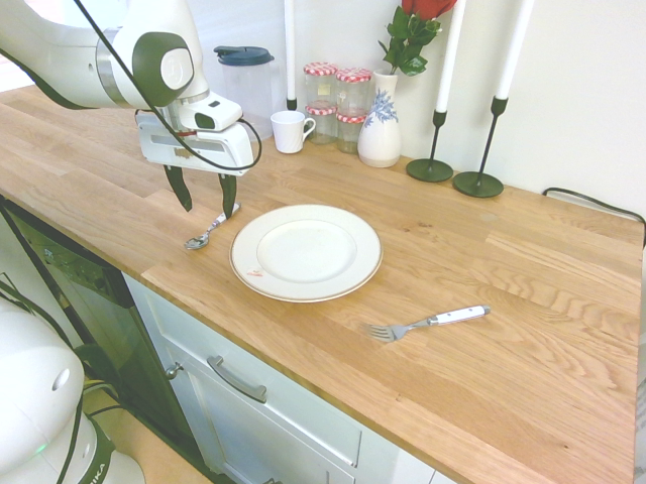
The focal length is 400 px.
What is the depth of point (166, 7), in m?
0.50
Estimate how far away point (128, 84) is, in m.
0.46
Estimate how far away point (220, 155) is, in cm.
62.1
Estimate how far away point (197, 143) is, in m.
0.63
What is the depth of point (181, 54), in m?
0.50
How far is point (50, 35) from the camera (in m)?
0.46
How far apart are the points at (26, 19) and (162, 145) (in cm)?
24.9
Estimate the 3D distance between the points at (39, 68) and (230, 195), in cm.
30.5
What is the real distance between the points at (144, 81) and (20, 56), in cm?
12.9
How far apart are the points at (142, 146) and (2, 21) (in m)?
0.28
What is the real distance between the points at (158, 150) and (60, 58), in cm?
21.1
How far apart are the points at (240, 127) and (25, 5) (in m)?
0.28
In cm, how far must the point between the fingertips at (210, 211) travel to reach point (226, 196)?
7.1
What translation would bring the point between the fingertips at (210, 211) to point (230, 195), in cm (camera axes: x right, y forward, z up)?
4.8, -4.6, 2.4
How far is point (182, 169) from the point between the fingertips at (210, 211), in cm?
8.7
